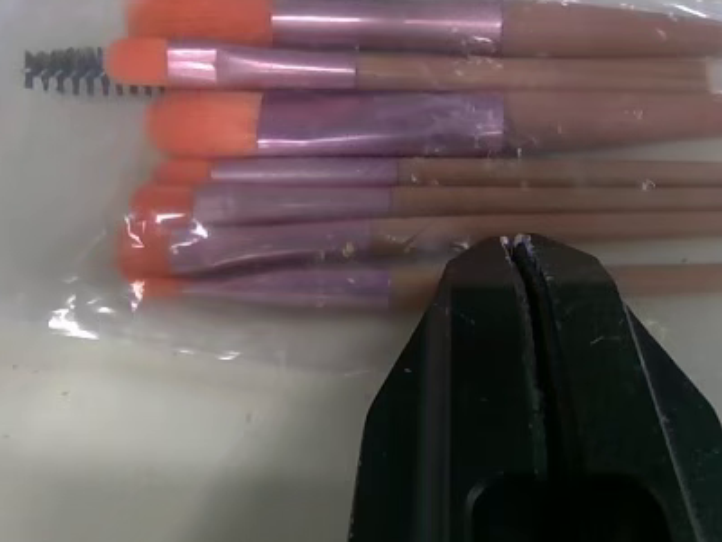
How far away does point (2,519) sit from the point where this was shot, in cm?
9.7 centimeters
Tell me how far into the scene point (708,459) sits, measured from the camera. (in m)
0.059 meters
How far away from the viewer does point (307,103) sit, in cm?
10.4 centimeters
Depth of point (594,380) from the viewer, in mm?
62 millimeters
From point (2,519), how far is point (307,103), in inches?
2.6 inches
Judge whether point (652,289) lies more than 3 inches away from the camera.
Yes
